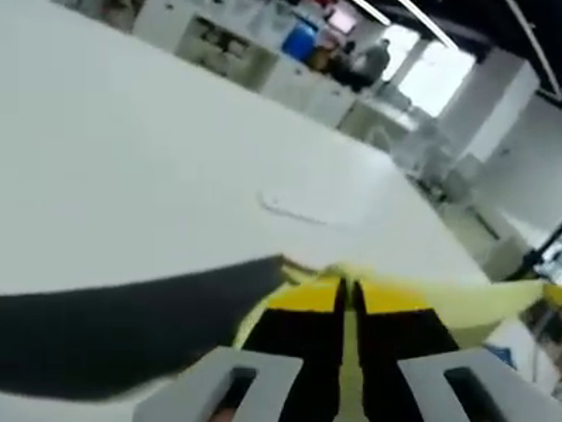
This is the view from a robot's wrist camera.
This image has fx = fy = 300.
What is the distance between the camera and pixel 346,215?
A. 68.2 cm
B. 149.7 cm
A
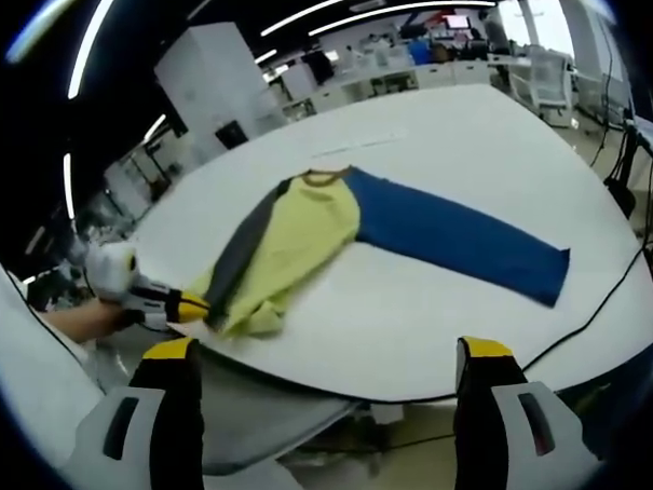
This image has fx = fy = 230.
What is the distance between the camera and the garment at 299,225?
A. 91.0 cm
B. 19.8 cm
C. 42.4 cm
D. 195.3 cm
C
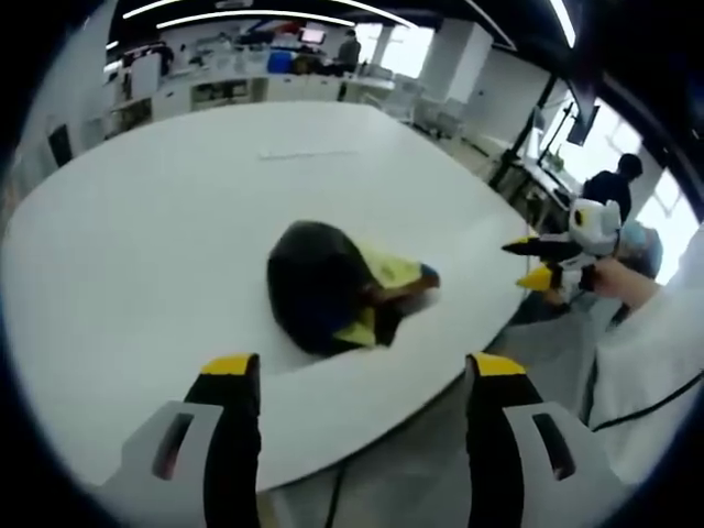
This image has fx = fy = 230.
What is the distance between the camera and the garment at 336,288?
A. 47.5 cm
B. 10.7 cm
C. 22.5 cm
C
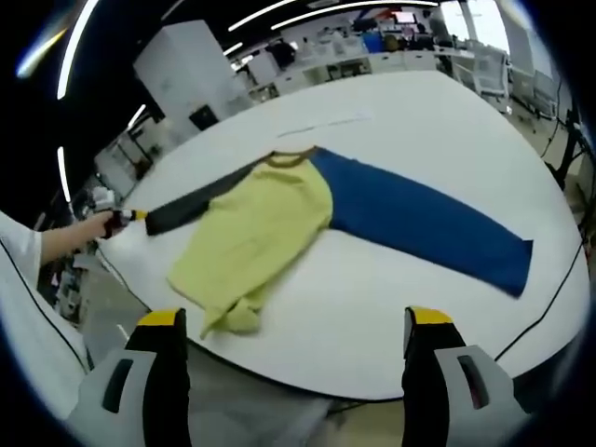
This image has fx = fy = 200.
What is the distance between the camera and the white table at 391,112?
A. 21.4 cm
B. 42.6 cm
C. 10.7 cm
B
